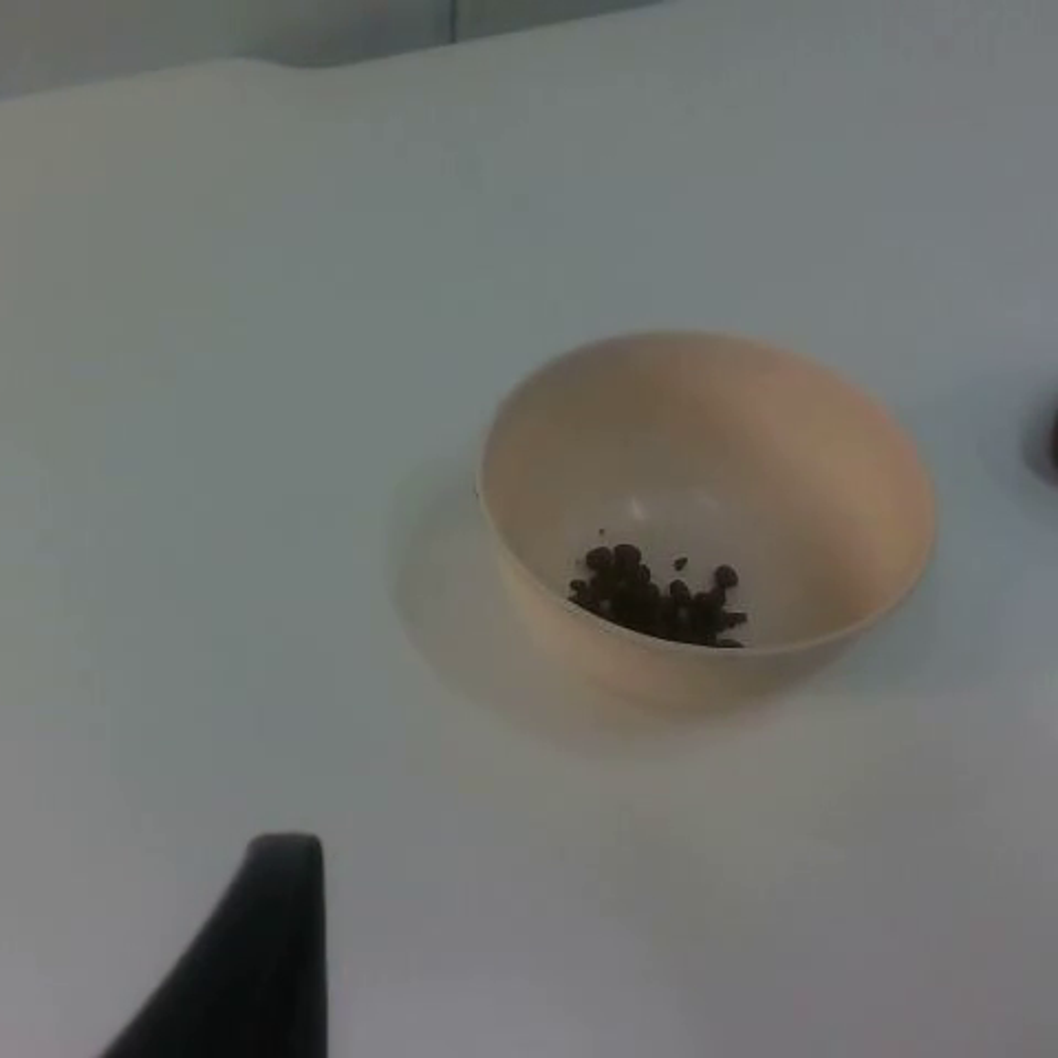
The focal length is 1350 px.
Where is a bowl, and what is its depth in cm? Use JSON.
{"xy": [708, 450], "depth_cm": 52.3}
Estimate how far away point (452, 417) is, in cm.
56.1
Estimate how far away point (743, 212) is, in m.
0.65
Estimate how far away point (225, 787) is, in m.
0.45
